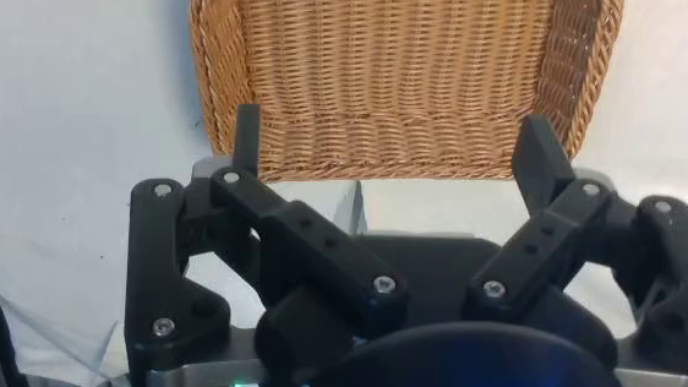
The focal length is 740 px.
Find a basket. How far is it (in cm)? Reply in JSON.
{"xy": [407, 59], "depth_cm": 59.5}
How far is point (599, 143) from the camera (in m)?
0.669
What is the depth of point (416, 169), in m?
0.618
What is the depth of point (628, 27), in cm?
58.6
